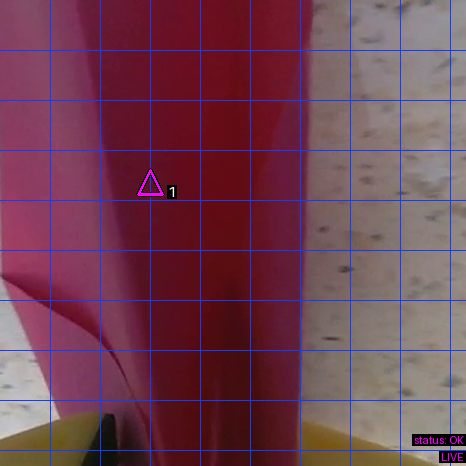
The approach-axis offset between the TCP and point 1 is 39 millimeters.
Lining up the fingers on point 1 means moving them 8 millimeters left and 31 millimeters up.
